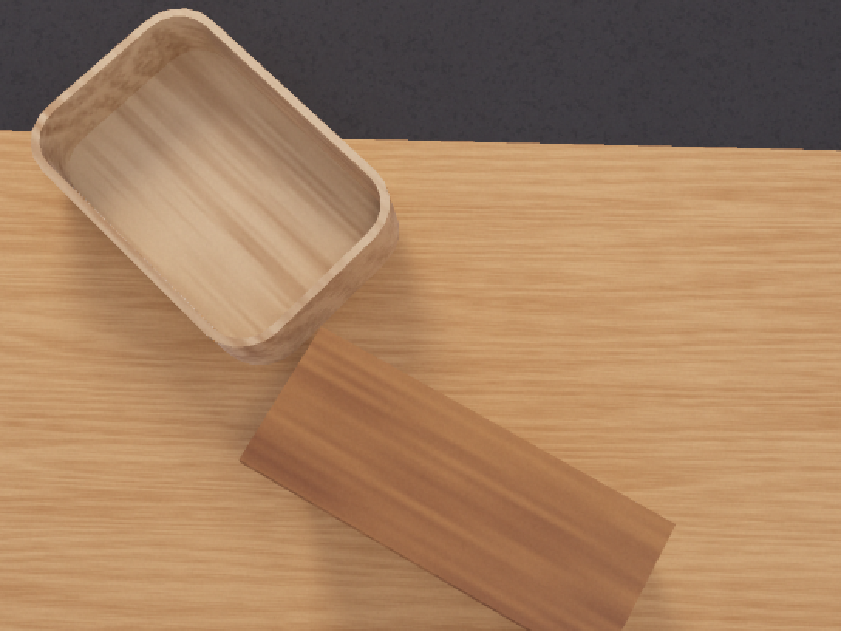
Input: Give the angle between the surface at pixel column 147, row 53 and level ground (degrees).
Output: 90 deg.
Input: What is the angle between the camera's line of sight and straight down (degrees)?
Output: 15 deg.
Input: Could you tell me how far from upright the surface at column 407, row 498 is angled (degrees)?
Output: 90 deg.
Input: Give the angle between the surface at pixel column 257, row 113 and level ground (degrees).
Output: 0 deg.
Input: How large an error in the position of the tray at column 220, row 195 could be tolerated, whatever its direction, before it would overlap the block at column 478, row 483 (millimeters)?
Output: 24 millimetres.
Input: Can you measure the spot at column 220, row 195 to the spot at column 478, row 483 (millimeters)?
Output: 153 millimetres.
